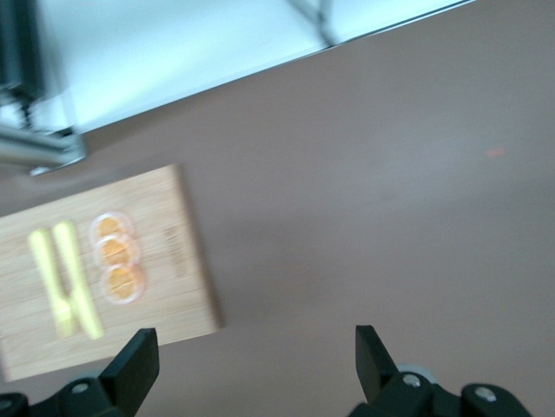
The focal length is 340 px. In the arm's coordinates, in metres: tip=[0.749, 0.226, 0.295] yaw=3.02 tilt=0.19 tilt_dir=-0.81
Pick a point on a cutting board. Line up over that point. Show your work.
Cutting board: pixel (176, 306)
Going straight down, the gripper lands at: (302, 254)
Error right in the image ~ -0.173 m
Error up in the image ~ -0.069 m
Image right, in the arm's axes = (cos(yaw), sin(yaw)) = (cos(3.02), sin(3.02)) = (-0.993, 0.121)
Image up, in the arm's axes = (-sin(yaw), cos(yaw)) = (-0.121, -0.993)
Move = error right * image right + error up * image up = -0.173 * (-0.993, 0.121) + (-0.069) * (-0.121, -0.993) = (0.180, 0.048) m
Goal = tip + move = (0.749, 0.226) + (0.180, 0.048) = (0.929, 0.274) m
Length of the move = sqrt(0.180**2 + 0.048**2) = 0.186 m
Lined up already (within 0.02 m)? 0.186 >= 0.02, so no
